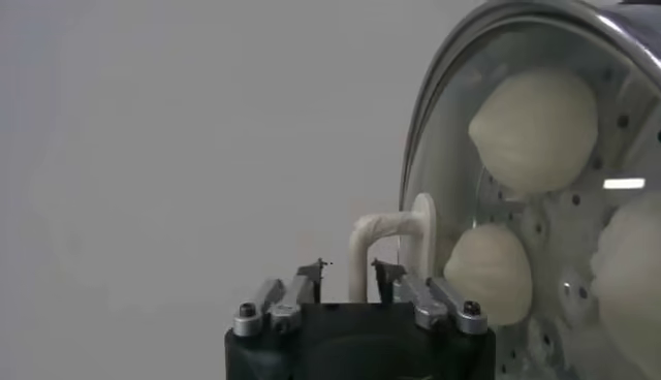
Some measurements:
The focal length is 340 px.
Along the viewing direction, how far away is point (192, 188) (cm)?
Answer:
48.1 cm
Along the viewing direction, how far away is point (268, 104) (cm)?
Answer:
49.8 cm
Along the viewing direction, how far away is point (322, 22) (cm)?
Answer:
51.0 cm
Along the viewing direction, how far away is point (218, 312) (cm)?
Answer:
47.3 cm
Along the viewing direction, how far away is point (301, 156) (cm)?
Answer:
49.8 cm
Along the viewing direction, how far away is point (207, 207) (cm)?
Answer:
48.1 cm
